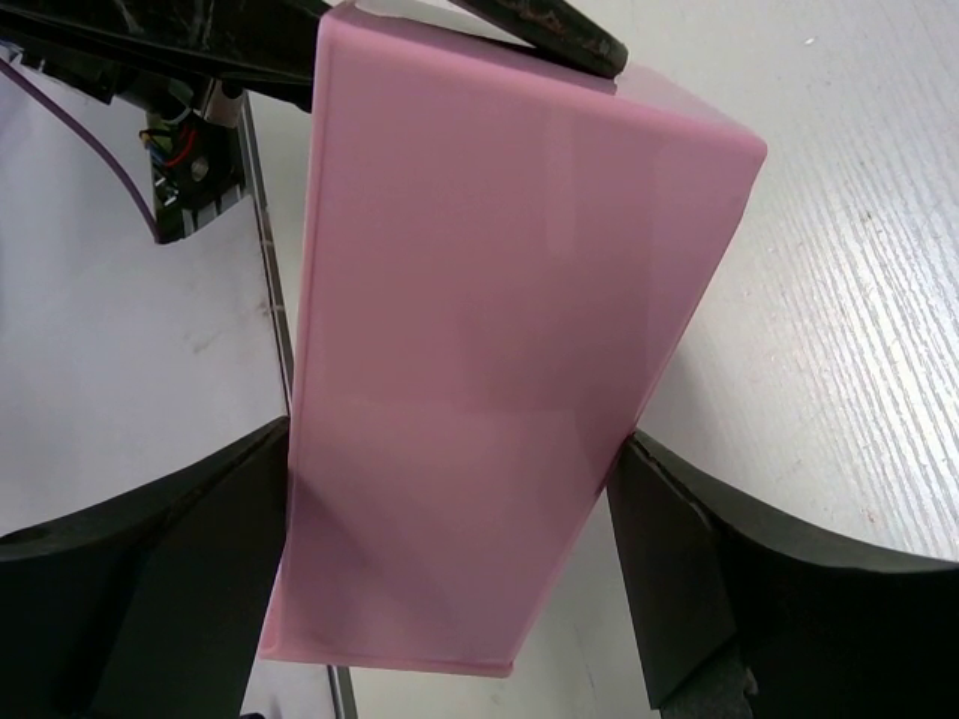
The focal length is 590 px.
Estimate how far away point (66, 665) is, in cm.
6.6
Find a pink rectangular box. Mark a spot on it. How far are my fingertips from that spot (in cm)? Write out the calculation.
Where the fingertips would meet: pixel (455, 433), depth ≈ 14.9 cm
Pink rectangular box: pixel (525, 217), depth ≈ 9.8 cm
Ahead = object depth − fingertip depth = 9.8 − 14.9 = -5.1 cm
Right of the fingertips ≈ 1.4 cm
Down from the fingertips ≈ -4.2 cm
Total distance = √(ahead² + right² + down²) = √((-5.1)² + 1.4² + (-4.2)²) = 6.8 cm
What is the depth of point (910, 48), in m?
0.25
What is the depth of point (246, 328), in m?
0.44
